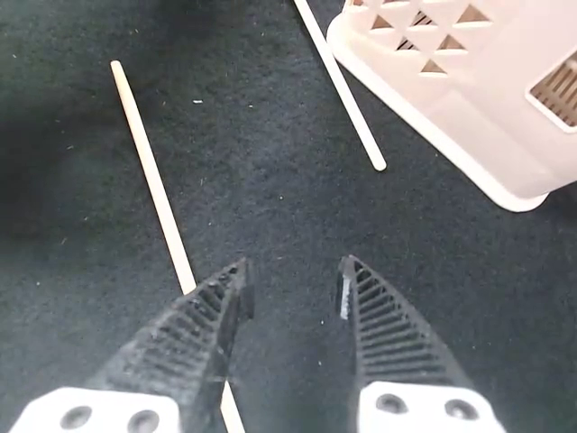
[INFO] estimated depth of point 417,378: 8.4 cm
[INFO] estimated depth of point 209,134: 19.1 cm
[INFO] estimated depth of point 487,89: 17.1 cm
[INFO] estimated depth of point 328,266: 18.2 cm
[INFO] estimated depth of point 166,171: 18.3 cm
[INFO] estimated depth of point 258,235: 18.1 cm
